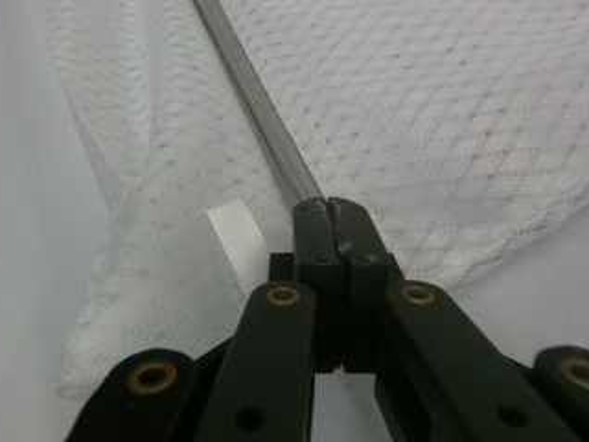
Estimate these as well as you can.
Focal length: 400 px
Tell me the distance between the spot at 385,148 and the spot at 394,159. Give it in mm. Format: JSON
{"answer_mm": 5}
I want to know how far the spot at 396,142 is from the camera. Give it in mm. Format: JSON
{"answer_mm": 116}
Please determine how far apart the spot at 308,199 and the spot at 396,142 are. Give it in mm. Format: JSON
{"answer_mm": 37}
